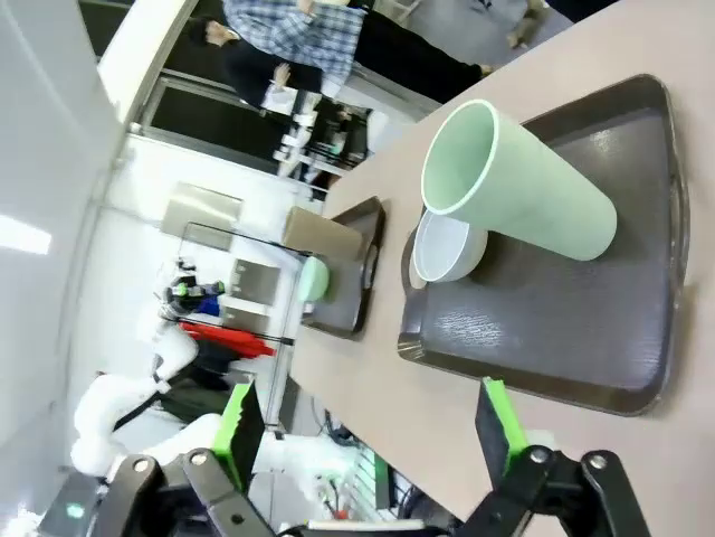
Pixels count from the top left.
how far apart the green cup at (520, 201) and the surface at (340, 165)
[centimetres] Just the number.
322.5

The surface at (514, 92) is how far from the surface at (527, 314) (centimetres)? Just the number.
30.8

Which of these two is further from the camera: the surface at (527, 314), the green cup at (520, 201)?
surface at (527, 314)

